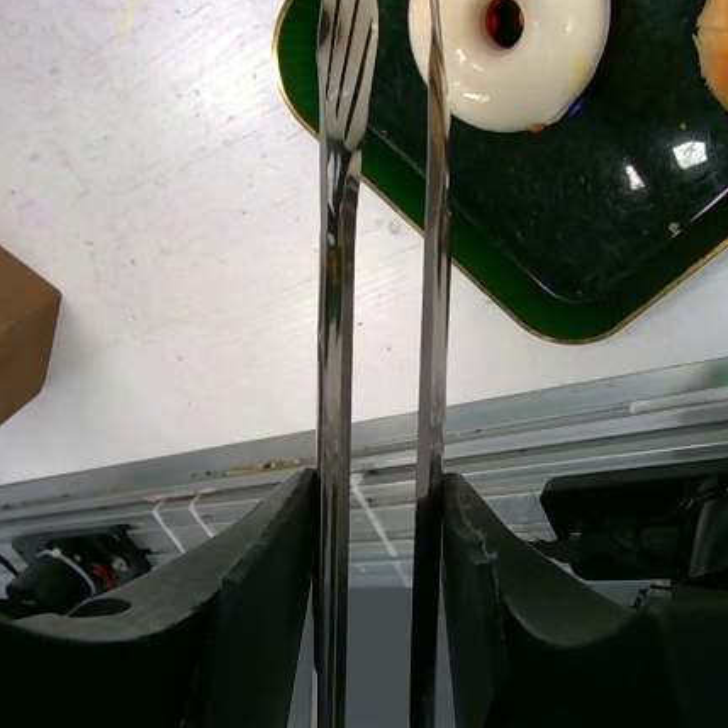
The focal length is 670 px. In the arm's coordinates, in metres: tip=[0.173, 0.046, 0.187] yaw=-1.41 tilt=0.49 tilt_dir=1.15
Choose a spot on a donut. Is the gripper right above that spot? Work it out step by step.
Donut: pixel (525, 53)
Where the gripper would land: (377, 486)
Gap right in the image ≈ -0.016 m, after correcting for the viewing angle (in raw pixels, the point is right of the landing spot)
Gap up in the image ≈ 0.069 m
Image right, in the arm's axes = (cos(yaw), sin(yaw)) = (cos(-1.41), sin(-1.41)) = (0.160, -0.987)
Image up, in the arm's axes = (-sin(yaw), cos(yaw)) = (0.987, 0.160)
Move = gap right × image right + gap up × image up = -0.016 × (0.160, -0.987) + 0.069 × (0.987, 0.160) = (0.066, 0.027) m
New position = tip + move = (0.173, 0.046) + (0.066, 0.027) = (0.239, 0.073) m
Distance to move = √(0.066² + 0.027²) = 0.071 m
Lined up (within 0.02 m)? 0.071 ≥ 0.02, so no
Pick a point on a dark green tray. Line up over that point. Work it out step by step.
Dark green tray: pixel (569, 245)
Where the gripper would land: (377, 486)
Gap right in the image ≈ 0.004 m
Gap up in the image ≈ -0.007 m, after correcting for the viewing angle (in raw pixels, the point is above the landing spot)
Image right, in the arm's axes = (cos(yaw), sin(yaw)) = (cos(-1.41), sin(-1.41)) = (0.160, -0.987)
Image up, in the arm's axes = (-sin(yaw), cos(yaw)) = (0.987, 0.160)
Move = gap right × image right + gap up × image up = 0.004 × (0.160, -0.987) + (-0.007) × (0.987, 0.160) = (-0.006, -0.005) m
New position = tip + move = (0.173, 0.046) + (-0.006, -0.005) = (0.167, 0.041) m
Distance to move = √((-0.006)² + (-0.005)²) = 0.008 m
Lined up already (within 0.02 m)? 0.008 < 0.02, so yes
